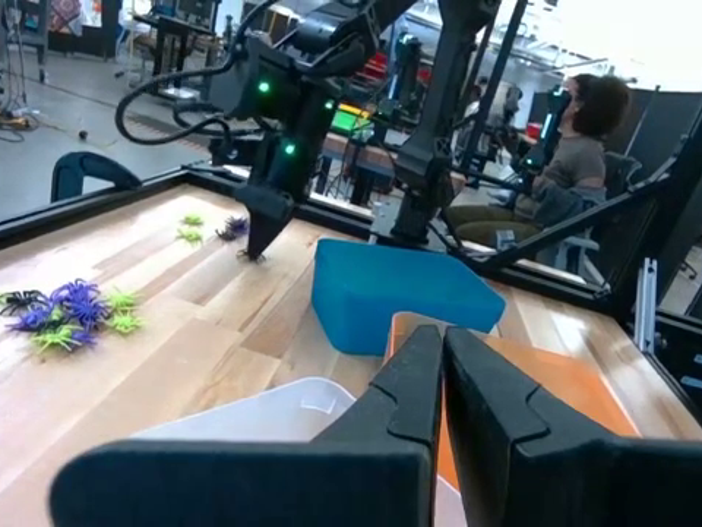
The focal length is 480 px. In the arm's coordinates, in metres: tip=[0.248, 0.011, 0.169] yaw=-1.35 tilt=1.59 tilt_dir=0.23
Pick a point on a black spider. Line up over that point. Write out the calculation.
Black spider: pixel (21, 300)
Spot straight below the gripper: below the image
Offset right in the image ≈ -0.274 m
Offset up in the image ≈ 0.243 m
Image right, in the arm's axes = (cos(yaw), sin(yaw)) = (cos(-1.35), sin(-1.35)) = (0.219, -0.976)
Image up, in the arm's axes = (-sin(yaw), cos(yaw)) = (0.976, 0.219)
Move = offset right * image right + offset up * image up = -0.274 * (0.219, -0.976) + 0.243 * (0.976, 0.219) = (0.177, 0.321) m
Target = tip + move = (0.248, 0.011) + (0.177, 0.321) = (0.425, 0.332) m
Length of the move = sqrt(0.177^2 + 0.321^2) = 0.367 m
Already lined up (within 0.02 m)? 0.367 >= 0.02, so no
